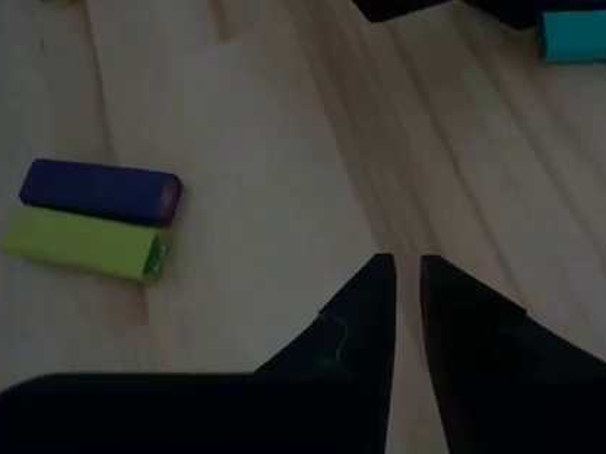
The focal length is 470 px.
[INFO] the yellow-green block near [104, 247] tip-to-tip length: 78 mm.
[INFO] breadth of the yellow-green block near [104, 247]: 23 mm.
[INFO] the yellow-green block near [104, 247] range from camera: 217 mm.
